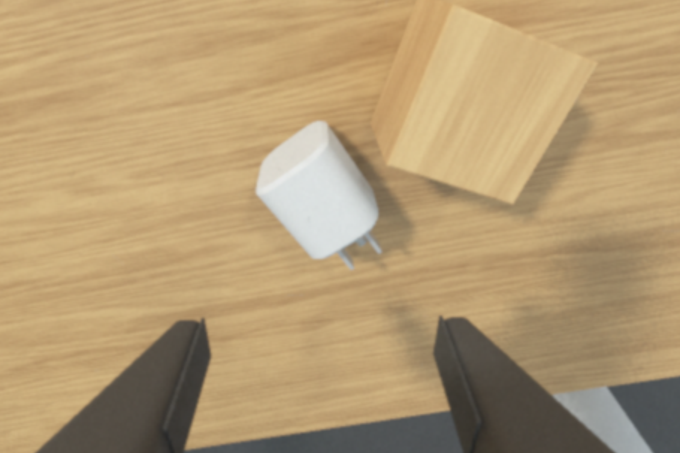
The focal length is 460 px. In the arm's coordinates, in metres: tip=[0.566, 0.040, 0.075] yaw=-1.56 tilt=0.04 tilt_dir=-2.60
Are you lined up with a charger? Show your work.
Charger: at (319, 193)
Where the gripper would land: (318, 215)
Gap right in the picture ≈ 0.000 m
Gap up in the picture ≈ 0.008 m
Picture right, in the arm's axes = (cos(yaw), sin(yaw)) = (cos(-1.56), sin(-1.56)) = (0.011, -1.000)
Picture up, in the arm's axes = (-sin(yaw), cos(yaw)) = (1.000, 0.011)
Move = gap right × picture right + gap up × picture up = 0.000 × (0.011, -1.000) + 0.008 × (1.000, 0.011) = (0.008, 0.000) m
Target = tip + move = (0.566, 0.040) + (0.008, 0.000) = (0.574, 0.040) m
Length of the move = √(0.008² + 0.000²) = 0.008 m
Lined up (within 0.02 m)? 0.008 < 0.02, so yes
